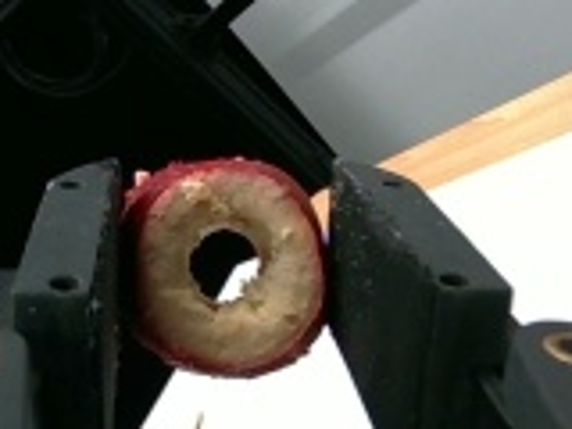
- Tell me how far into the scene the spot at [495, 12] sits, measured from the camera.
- The depth is 148.1 centimetres.
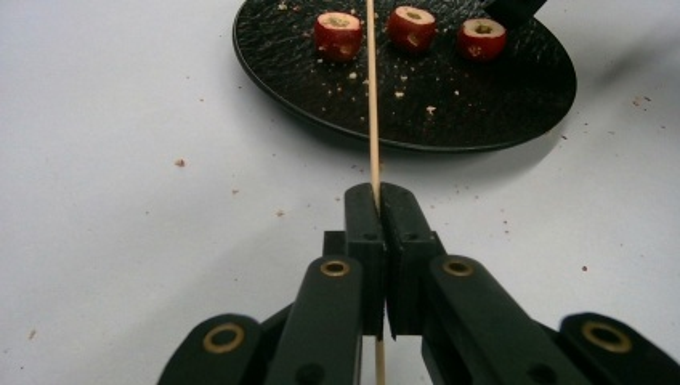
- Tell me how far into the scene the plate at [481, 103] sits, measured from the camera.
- The depth is 19.7 centimetres.
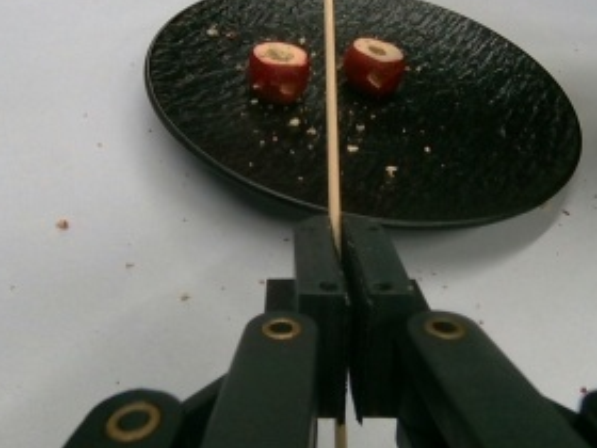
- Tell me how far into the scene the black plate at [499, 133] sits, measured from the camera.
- The depth is 22.4 centimetres.
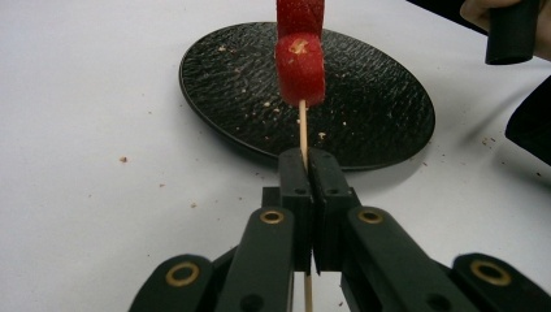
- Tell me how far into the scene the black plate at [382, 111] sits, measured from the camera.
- The depth is 23.3 centimetres.
